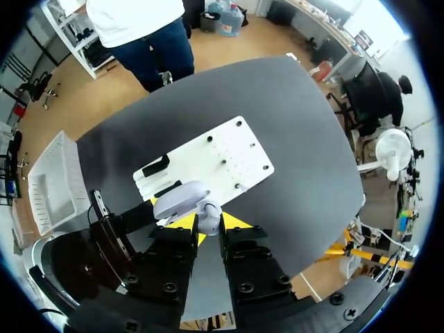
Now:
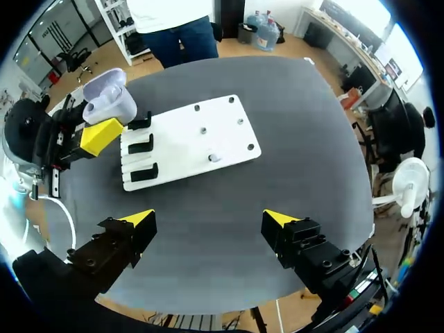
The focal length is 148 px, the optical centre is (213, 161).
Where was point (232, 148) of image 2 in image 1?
[252, 173]
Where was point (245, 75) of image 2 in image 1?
[242, 90]
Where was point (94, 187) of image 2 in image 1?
hidden
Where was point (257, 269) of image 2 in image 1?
[286, 255]
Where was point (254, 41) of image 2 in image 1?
[219, 29]
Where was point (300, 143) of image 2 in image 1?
[301, 150]
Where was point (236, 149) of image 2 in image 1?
[255, 172]
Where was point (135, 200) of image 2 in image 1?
hidden
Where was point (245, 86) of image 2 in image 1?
[243, 100]
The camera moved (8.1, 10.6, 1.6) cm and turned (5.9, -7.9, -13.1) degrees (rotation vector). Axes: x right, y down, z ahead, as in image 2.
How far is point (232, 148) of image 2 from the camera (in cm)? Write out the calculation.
In image 1: (252, 173)
Lens distortion: small
With the camera's turn undone = (252, 173) rotated by (-5.9, 7.9, 13.1) degrees = (270, 201)
Shift in y = 201 - 148 = 53 px
Pixels from centre = 201 - 161 = 40 px
Depth = (focal length * move down - pixels from centre * move ahead) / shift = (148 * 10.6 - 40 * 1.6) / 53 = (1568.8 - 64) / 53 = 1504.8 / 53 = 28.4 cm
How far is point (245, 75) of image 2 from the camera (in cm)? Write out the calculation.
In image 1: (242, 90)
Lens distortion: too large to triangulate
Depth by eye ~ 35.2 cm
